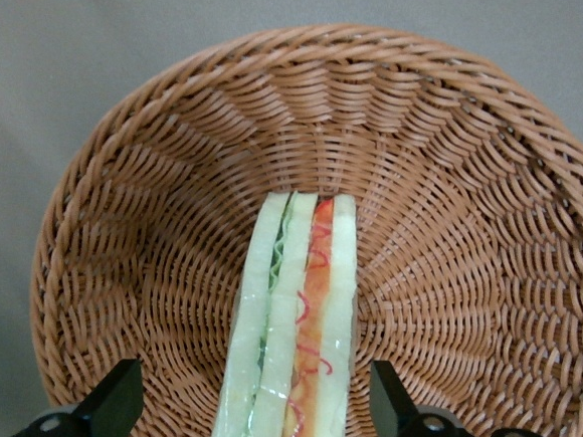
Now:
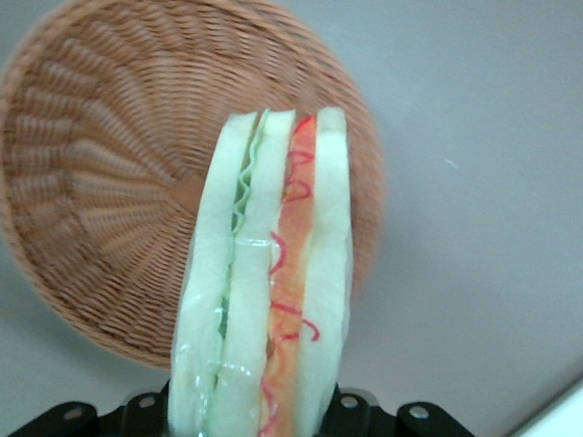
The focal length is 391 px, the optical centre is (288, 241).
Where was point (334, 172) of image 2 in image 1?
moved
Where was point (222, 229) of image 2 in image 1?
moved
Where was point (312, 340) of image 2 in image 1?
moved
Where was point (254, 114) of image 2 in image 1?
moved
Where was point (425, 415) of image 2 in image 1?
on the gripper
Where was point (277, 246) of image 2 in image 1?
moved
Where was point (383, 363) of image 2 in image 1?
out of view
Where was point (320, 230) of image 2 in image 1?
moved
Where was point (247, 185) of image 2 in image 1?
moved
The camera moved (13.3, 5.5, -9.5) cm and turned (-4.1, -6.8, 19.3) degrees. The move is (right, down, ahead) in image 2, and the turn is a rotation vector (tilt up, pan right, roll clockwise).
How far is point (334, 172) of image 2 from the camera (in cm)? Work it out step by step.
Match in image 1: it moved, so can't triangulate
Depth by eye ≈ 14.0 cm
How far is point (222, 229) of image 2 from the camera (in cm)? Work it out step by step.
Match in image 1: it moved, so can't triangulate
Depth by eye ≈ 13.2 cm
